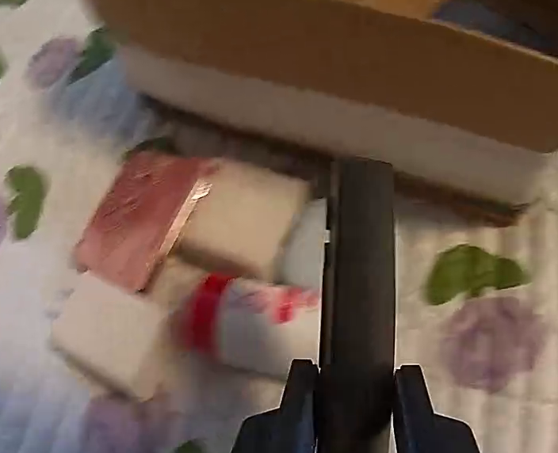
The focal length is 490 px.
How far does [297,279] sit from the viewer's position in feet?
0.682

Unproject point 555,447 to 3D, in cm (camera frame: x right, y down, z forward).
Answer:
(10.3, 8.5, 15.0)

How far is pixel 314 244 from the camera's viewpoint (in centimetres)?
21.2

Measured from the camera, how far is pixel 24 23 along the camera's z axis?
305 millimetres

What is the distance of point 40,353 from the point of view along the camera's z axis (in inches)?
8.31

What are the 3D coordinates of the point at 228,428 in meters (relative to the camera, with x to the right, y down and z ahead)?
(-0.023, 0.083, 0.192)

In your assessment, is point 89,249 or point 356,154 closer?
point 356,154

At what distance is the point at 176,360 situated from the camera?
0.668 ft

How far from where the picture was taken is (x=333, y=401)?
0.337 ft

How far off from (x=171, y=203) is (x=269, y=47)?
0.287 feet

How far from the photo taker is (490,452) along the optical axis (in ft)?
0.523

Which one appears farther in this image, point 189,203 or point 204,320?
point 189,203

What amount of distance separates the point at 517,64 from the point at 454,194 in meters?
0.087

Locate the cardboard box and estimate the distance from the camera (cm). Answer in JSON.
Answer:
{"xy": [341, 36], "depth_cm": 15.1}

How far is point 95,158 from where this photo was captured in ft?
0.886

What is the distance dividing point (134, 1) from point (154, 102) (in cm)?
8.3

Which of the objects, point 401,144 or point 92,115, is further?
point 92,115

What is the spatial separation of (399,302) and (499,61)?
11.6 centimetres
